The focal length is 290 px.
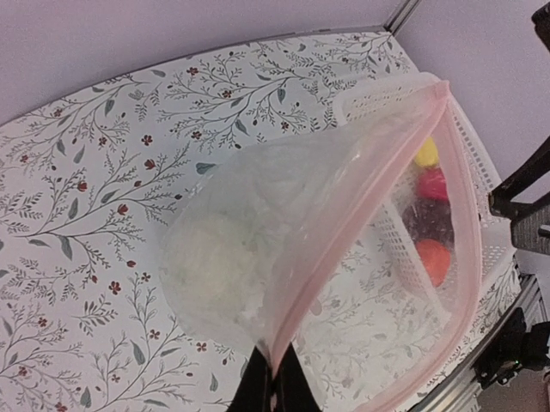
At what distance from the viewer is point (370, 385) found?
1.162 feet

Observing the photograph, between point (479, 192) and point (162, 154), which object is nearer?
point (162, 154)

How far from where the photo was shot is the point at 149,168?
1.264ft

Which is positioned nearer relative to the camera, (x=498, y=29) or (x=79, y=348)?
(x=79, y=348)

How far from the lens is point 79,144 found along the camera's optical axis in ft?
1.214

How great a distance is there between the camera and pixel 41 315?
29.4 cm

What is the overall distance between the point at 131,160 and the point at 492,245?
0.596 meters

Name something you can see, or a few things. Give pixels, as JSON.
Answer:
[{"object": "pinkish zipper", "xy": [357, 219]}]

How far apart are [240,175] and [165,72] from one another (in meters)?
0.226

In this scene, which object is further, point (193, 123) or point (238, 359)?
point (193, 123)

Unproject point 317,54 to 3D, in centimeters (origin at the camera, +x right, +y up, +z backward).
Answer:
(8.8, 28.7, -51.6)

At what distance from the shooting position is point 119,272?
13.34 inches

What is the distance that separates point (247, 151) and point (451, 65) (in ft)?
1.733

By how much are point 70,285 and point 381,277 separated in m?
0.442

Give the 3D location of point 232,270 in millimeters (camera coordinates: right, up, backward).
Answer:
(-48, -82, -343)

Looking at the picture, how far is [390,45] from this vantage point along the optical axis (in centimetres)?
58.4

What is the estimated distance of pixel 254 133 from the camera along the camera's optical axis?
437mm

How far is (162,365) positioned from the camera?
0.318 metres
